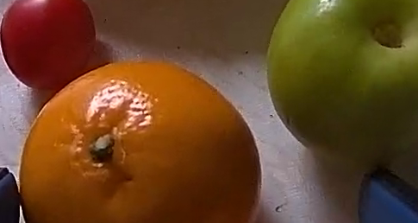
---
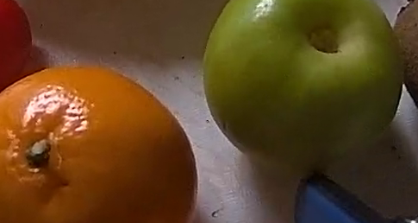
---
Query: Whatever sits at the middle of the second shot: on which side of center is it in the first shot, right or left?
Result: right
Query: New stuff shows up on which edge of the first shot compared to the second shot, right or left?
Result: left
